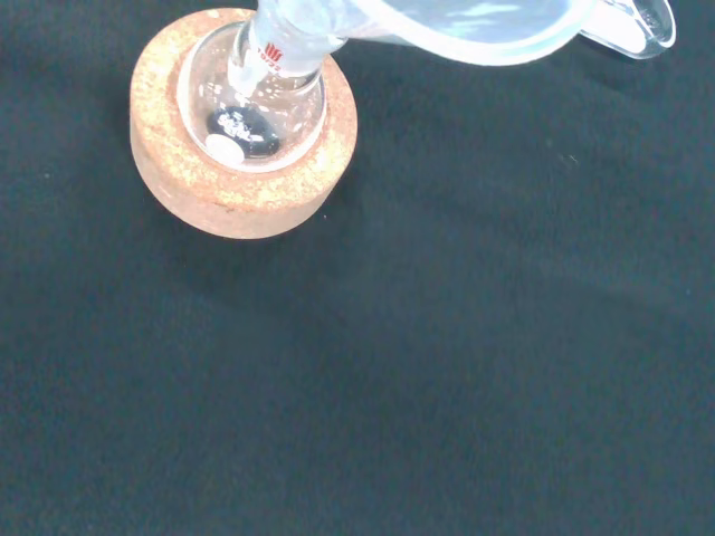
Q: depth of the surface at (436,78)
Roughly is fine.
A: 31 centimeters.
Q: depth of the surface at (642,457)
Roughly is fine.
A: 28 centimeters.
Q: depth of the surface at (362,273)
Roughly is fine.
A: 27 centimeters.
Q: depth of the surface at (545,89)
Roughly is fine.
A: 32 centimeters.
